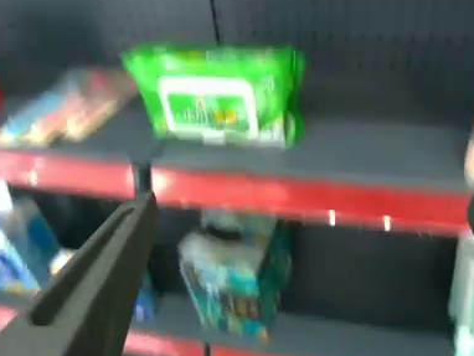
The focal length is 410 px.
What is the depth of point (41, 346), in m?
0.075
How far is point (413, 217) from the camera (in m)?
0.435
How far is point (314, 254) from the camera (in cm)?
86.0
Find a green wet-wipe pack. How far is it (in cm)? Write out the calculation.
Location: (217, 91)
Endpoints: (141, 95), (294, 96)
Apparent span = sqrt((294 - 141)^2 + (96 - 95)^2) = 153 px
Real span ≈ 18.0 cm
Depth = focal length * real span / apparent span = 410 * 18.0 / 153 = 48.2 cm
